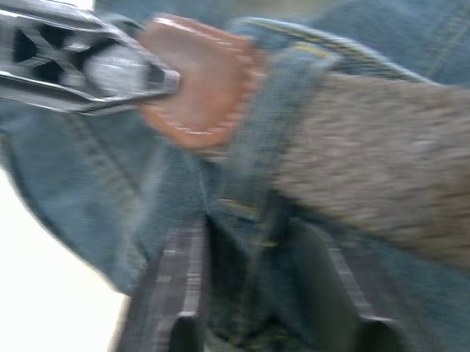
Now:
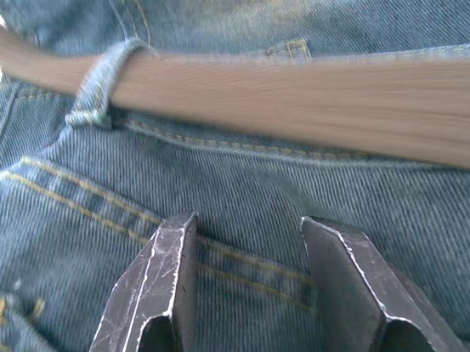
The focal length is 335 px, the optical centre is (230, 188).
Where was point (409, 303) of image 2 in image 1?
on the gripper
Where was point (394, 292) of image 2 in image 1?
on the gripper
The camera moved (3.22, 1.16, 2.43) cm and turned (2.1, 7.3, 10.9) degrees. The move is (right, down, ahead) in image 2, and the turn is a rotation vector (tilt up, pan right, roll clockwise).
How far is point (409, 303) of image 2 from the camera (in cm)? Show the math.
Match in image 1: it moves with the camera, so can't triangulate
Depth ≈ 6.3 cm
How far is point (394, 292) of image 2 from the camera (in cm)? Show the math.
Match in image 1: it moves with the camera, so can't triangulate
Depth ≈ 6.5 cm
